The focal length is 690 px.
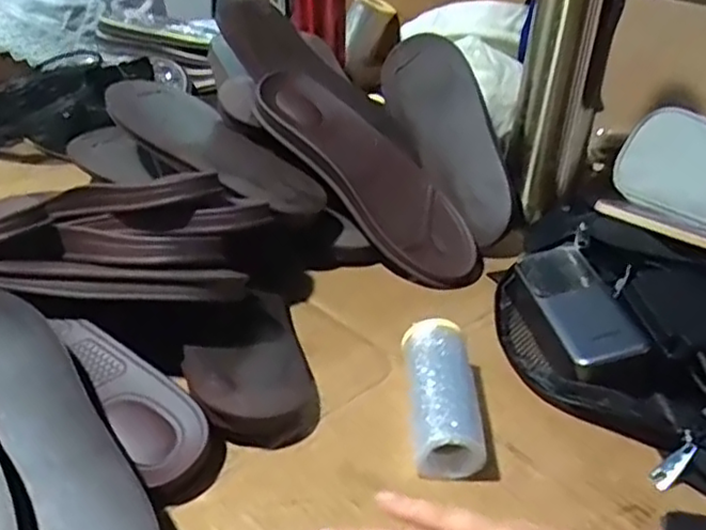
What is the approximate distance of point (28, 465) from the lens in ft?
1.20

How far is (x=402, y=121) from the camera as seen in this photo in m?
0.72

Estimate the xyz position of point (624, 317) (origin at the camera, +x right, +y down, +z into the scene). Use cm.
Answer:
(19.0, 3.7, 48.2)

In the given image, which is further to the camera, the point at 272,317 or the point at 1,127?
the point at 1,127

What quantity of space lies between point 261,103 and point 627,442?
0.42 metres

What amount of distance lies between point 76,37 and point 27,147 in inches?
12.09

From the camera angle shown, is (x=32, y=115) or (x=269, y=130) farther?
(x=32, y=115)

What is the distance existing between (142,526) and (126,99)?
438mm

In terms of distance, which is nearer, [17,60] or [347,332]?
[347,332]

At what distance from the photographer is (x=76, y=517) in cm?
35.0

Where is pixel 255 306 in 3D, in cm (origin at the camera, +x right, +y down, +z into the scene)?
(-7.6, 3.2, 53.6)

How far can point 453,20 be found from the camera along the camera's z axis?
2.636 feet

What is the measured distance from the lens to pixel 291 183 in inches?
24.09

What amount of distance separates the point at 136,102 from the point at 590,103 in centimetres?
43.6

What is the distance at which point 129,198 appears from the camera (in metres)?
0.55

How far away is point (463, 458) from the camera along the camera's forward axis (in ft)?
1.42

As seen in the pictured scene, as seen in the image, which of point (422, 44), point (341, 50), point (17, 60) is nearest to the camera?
point (422, 44)

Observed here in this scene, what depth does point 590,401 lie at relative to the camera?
469 mm

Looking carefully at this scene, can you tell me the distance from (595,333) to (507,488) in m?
0.12

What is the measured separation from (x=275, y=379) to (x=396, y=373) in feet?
0.29

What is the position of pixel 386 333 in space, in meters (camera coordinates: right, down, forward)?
(0.027, 0.055, 0.550)

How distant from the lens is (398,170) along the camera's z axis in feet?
2.16

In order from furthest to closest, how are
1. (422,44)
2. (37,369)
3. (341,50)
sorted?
(341,50) > (422,44) > (37,369)
